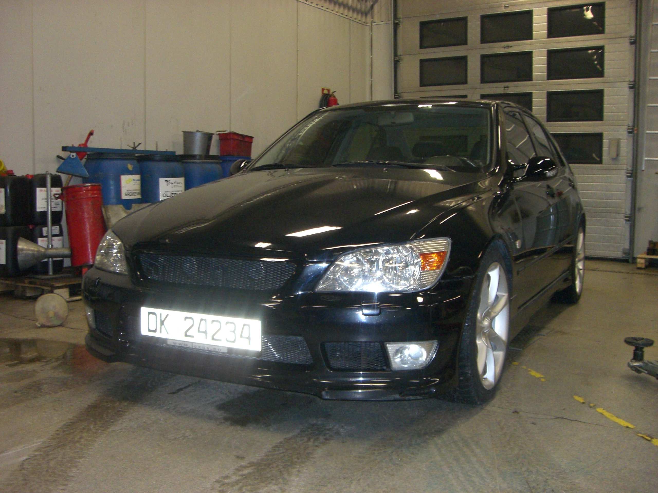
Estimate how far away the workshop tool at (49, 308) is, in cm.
423.2
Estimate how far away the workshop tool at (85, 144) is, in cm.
581.2
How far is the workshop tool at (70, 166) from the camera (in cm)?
510.0
